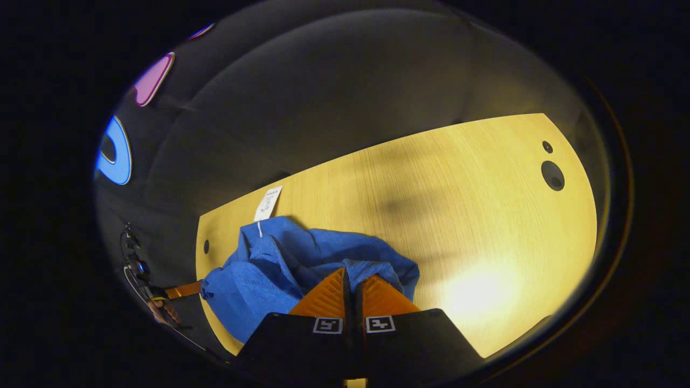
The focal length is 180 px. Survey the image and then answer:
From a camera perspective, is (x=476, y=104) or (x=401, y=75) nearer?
(x=401, y=75)

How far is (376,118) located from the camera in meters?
0.21

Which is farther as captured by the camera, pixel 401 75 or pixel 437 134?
pixel 437 134

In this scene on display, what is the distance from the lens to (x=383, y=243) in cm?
20.2

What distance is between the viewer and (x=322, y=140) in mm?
245

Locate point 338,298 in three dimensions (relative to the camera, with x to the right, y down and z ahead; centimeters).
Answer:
(-0.5, 7.3, 9.4)

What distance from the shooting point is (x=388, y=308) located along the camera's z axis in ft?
0.26

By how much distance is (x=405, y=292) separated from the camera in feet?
0.51

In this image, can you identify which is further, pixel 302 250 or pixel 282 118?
pixel 302 250

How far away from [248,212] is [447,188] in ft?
1.30

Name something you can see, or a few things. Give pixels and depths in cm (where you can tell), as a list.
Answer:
- tag (268, 203): 32.3 cm
- garment (259, 280)

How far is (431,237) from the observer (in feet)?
0.60

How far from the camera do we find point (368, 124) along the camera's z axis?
0.726 ft

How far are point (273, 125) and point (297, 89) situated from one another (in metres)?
0.07

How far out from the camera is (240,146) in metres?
0.22

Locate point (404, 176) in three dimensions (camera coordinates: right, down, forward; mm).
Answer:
(80, -35, 230)

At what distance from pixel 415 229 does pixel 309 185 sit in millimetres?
196

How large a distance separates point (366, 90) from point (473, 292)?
0.29 metres
